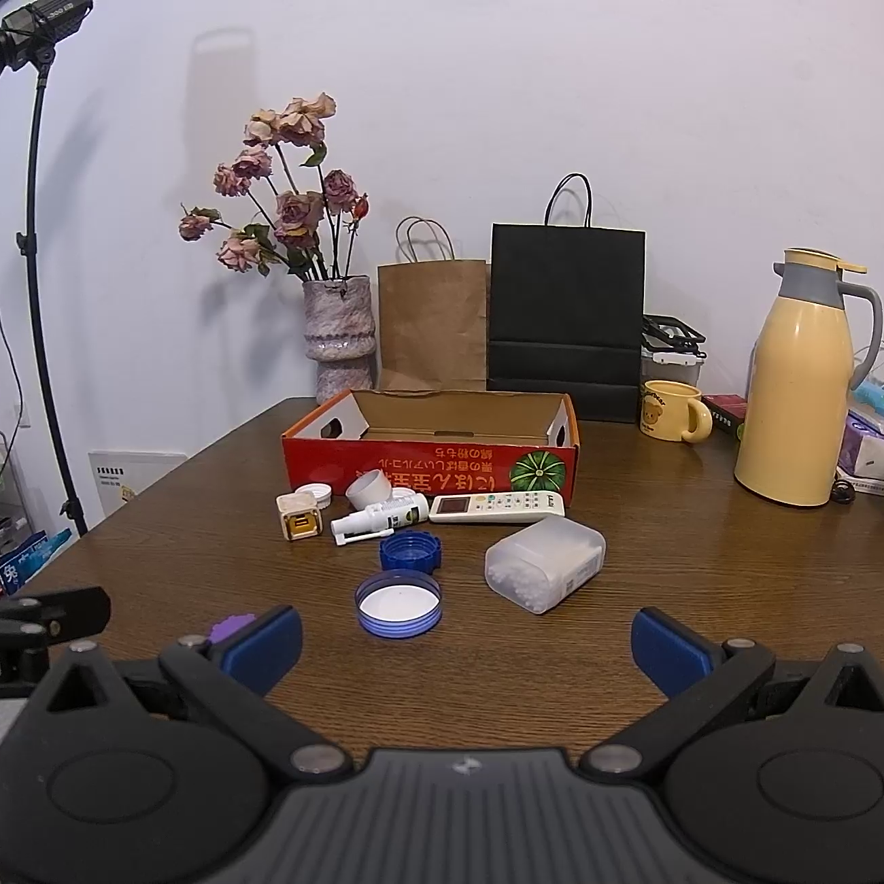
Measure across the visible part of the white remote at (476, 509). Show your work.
True size ≈ 13.5 cm
Edges: (429, 512), (564, 506)
Apparent size = √((564 − 429)² + (512 − 506)²) = 135 px
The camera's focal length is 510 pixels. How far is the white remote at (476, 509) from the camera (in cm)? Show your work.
Depth = focal length × true size / apparent size = 510 × 13.5 / 135 = 51.0 cm
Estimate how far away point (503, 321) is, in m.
0.793
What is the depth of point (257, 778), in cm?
4.9
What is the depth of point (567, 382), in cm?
81.2
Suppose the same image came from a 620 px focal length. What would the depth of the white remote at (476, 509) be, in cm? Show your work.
Depth = focal length × true size / apparent size = 620 × 13.5 / 135 = 62.0 cm
